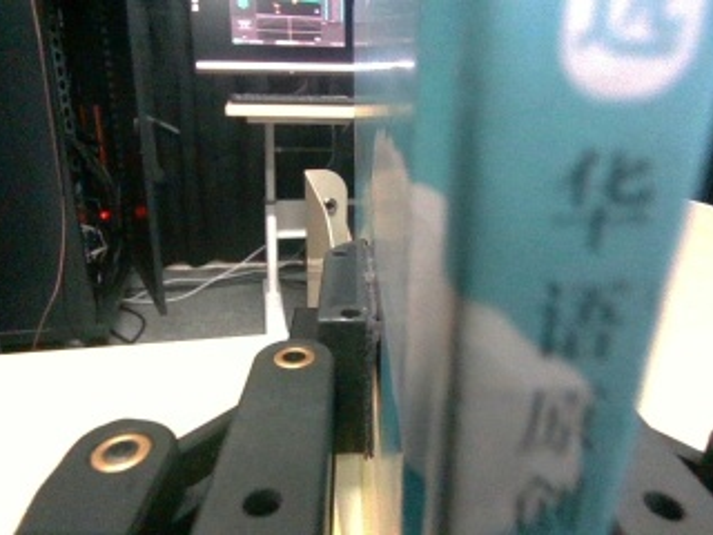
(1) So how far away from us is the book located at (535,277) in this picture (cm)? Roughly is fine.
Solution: Close to 4 cm.
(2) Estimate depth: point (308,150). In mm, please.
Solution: 1854 mm, roughly.
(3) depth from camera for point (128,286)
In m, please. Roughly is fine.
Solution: About 1.77 m.
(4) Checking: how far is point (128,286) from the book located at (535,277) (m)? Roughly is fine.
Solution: I get 1.94 m.
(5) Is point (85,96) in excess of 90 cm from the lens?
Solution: Yes
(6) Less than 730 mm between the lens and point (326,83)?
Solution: No
